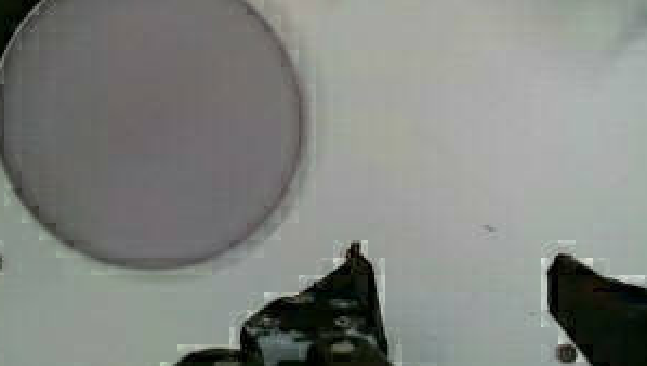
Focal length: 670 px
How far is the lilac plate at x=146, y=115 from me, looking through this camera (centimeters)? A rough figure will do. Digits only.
52
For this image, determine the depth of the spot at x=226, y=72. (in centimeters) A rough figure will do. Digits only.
52
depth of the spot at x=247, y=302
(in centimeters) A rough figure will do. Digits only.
55
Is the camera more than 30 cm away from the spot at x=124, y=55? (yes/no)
yes
